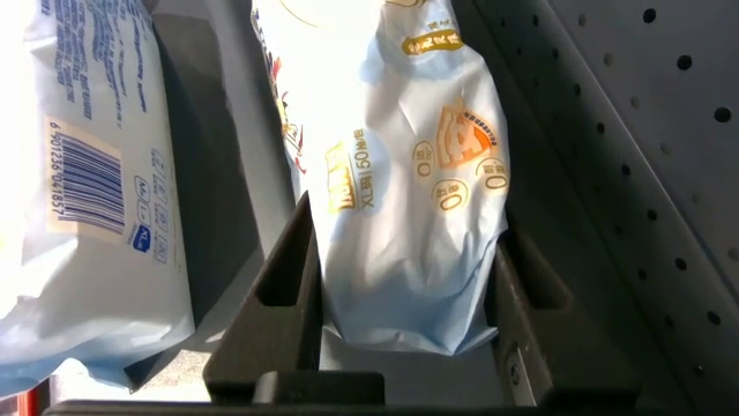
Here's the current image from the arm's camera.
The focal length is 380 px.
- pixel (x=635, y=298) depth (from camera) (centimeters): 19.9
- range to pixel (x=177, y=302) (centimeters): 15.8
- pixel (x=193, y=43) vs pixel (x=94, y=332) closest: pixel (x=94, y=332)
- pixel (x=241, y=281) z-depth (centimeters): 19.1
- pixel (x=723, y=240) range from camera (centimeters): 15.1
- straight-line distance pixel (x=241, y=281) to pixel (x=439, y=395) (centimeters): 11.1
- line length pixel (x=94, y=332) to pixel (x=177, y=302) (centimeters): 4.1
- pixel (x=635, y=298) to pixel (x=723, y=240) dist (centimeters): 5.9
